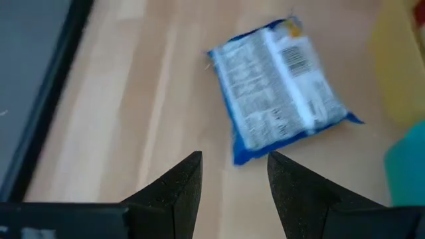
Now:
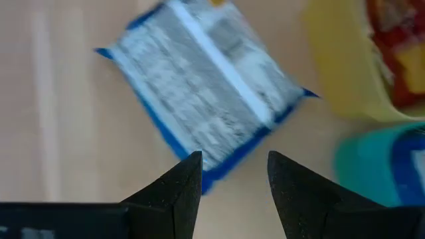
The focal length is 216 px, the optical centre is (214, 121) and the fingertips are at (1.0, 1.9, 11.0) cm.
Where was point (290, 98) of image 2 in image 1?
[333, 115]
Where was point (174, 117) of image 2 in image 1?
[238, 102]
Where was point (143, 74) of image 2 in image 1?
[227, 70]
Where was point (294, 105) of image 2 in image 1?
[335, 124]
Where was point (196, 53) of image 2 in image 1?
[269, 64]
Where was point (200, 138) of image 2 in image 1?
[251, 122]
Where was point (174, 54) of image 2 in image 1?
[253, 62]
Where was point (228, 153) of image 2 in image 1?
[269, 141]
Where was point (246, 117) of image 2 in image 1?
[292, 117]
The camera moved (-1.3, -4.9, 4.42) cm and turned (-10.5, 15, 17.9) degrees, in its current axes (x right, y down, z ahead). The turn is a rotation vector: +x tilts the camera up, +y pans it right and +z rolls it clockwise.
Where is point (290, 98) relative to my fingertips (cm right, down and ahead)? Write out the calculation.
Match in image 1: (333, 115)
Lens distortion: small
Without the rotation = (333, 115) rotated by (10.5, -15, -17.9) degrees = (258, 52)
Shift in y = 52 - 98 = -46 px
Pixels from centre = 52 - 121 = -69 px
Depth = (focal length × move down - pixels from centre × move ahead) / shift = (216 × (-4.9) - (-69) × 4.42) / (-46) = (-1058.4 - (-304.98)) / (-46) = -753.42 / (-46) = 16.4 cm
Right of the camera = (x - centre x) × depth / focal length = (290 - 214) × 16.4 / 216 = 5.8 cm
Down from the camera = (y - centre y) × depth / focal length = (98 - 121) × 16.4 / 216 = -1.7 cm
Offset = (right, down, depth) - fingertips = (5.8, -1.7, 16.4) - (1.0, 1.9, 11.0) = (4.8, -3.6, 5.4) cm
Between the fingers? no
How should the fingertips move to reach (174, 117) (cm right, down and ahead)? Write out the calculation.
Match in image 1: (238, 102)
Lens distortion: small
Without the rotation = (238, 102) rotated by (10.5, -15, -17.9) degrees = (168, 63)
Shift in y = 63 - 117 = -54 px
Pixels from centre = 63 - 121 = -58 px
Depth = (focal length × move down - pixels from centre × move ahead) / shift = (216 × (-4.9) - (-58) × 4.42) / (-54) = (-1058.4 - (-256.36)) / (-54) = -802.04 / (-54) = 14.9 cm
Right of the camera = (x - centre x) × depth / focal length = (174 - 214) × 14.9 / 216 = -2.8 cm
Down from the camera = (y - centre y) × depth / focal length = (117 - 121) × 14.9 / 216 = -0.3 cm
Offset = (right, down, depth) - fingertips = (-2.8, -0.3, 14.9) - (1.0, 1.9, 11.0) = (-3.8, -2.2, 3.9) cm
Between the fingers? no
